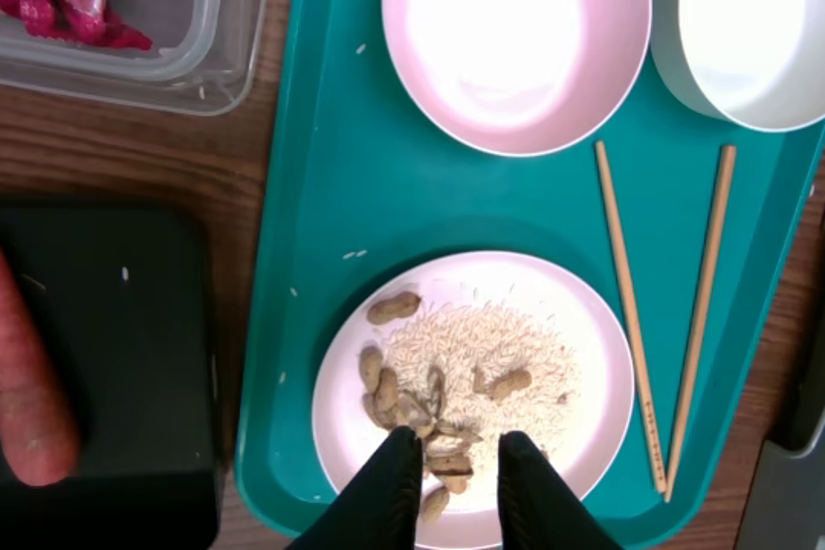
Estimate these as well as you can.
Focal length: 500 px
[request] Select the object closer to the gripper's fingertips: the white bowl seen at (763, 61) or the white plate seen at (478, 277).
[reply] white plate
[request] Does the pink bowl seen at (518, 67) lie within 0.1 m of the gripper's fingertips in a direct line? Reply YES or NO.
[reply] NO.
